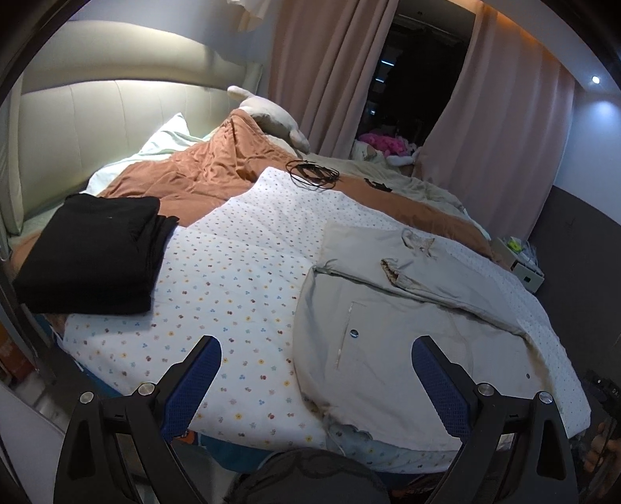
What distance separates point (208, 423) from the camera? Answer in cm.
21.7

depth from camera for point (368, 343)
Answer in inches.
14.5

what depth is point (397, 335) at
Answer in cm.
39.9

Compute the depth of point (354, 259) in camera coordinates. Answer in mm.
607

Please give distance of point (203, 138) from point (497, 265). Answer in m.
1.658

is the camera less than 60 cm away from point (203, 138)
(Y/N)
N

